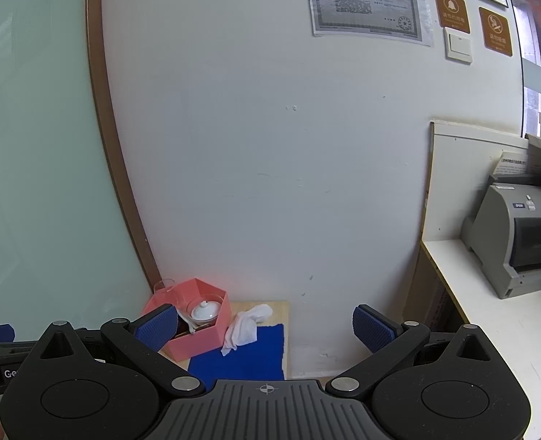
**Tell me if pixel (391, 37) is beyond 300 millimeters from the camera. Answer yes or no.**
Yes.

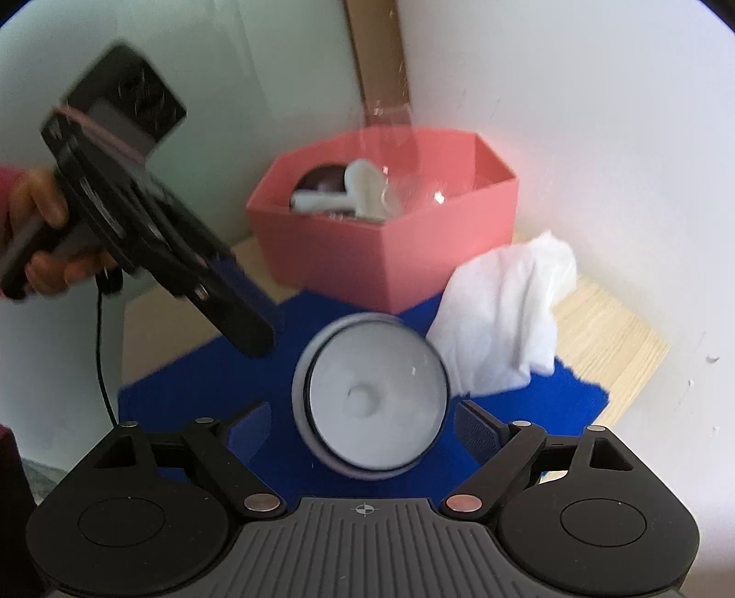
**Tell me if pixel (477, 86) is beyond 620 millimeters from the camera. Answer yes or no.**
No.

